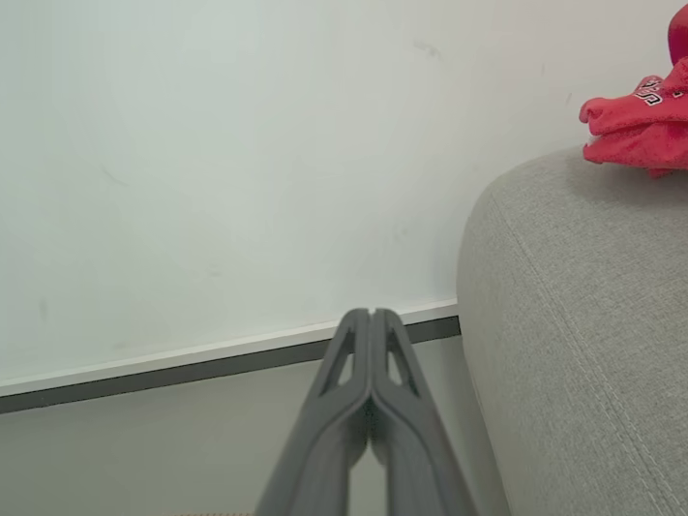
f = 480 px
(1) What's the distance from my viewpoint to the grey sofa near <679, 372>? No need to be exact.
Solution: Close to 22 centimeters.
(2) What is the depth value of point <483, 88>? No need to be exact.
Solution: Somewhere near 57 centimeters.
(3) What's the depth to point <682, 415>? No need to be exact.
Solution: The camera is 20 centimeters from point <682, 415>.
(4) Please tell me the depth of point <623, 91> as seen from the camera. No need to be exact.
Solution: 56 centimeters, roughly.
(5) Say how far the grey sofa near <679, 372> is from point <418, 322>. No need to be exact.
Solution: Just about 52 centimeters.
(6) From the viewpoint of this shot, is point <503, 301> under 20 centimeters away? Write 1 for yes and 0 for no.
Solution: 0
